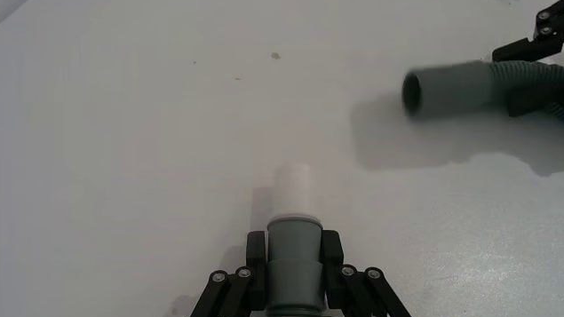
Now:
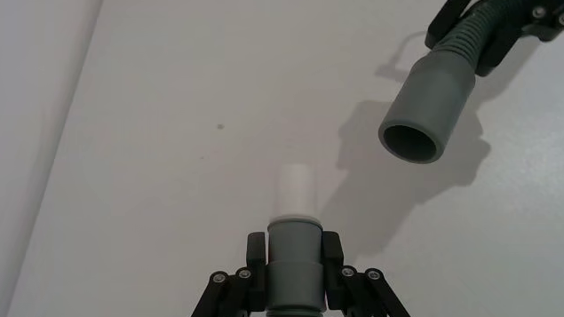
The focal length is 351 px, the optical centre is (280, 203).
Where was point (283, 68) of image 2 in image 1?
[372, 31]
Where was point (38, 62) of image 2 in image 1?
out of view
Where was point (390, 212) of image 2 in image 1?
[455, 237]
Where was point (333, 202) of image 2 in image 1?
[391, 196]
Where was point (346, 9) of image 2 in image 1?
[454, 9]
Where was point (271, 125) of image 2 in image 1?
[341, 81]
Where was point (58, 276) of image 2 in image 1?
out of view
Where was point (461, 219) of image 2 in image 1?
[534, 280]
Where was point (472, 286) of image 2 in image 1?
out of view
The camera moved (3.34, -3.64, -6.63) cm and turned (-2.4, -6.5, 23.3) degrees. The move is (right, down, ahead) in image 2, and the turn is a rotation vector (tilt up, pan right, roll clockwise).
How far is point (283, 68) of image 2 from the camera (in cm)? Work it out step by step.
Match in image 1: (372, 31)
Lens distortion: small
Without the rotation = (372, 31) rotated by (2.4, 6.5, -23.3) degrees = (334, -24)
Shift in y = -24 - 68 = -92 px
Pixels from centre = -24 - 203 = -227 px
Depth = (focal length * move down - pixels from centre * move ahead) / shift = (351 * (-3.64) - (-227) * (-6.63)) / (-92) = (-1277.64 - 1505.01) / (-92) = -2782.65 / (-92) = 30.2 cm
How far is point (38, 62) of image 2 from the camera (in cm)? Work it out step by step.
Match in image 1: out of view, so can't triangulate
Depth ~ 33.4 cm
